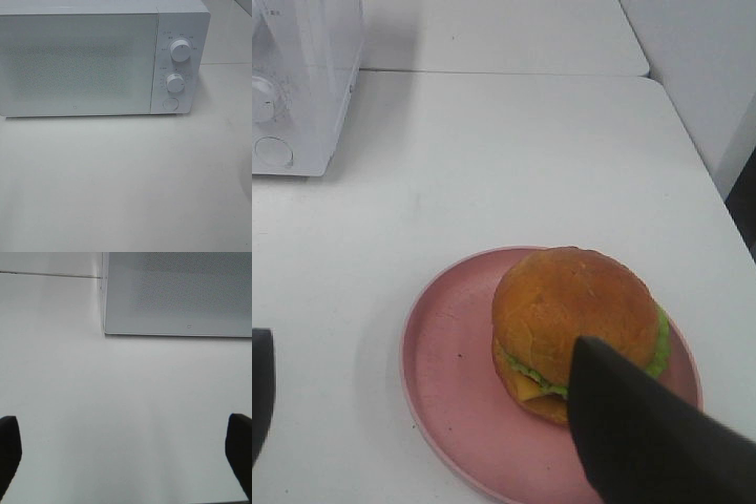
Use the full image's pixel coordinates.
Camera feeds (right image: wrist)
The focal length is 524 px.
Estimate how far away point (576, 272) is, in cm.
31.8
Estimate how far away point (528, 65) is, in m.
0.698
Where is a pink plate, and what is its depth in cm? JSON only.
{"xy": [449, 378], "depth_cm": 38.1}
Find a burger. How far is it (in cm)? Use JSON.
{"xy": [574, 314], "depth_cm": 30.1}
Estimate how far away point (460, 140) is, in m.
0.591
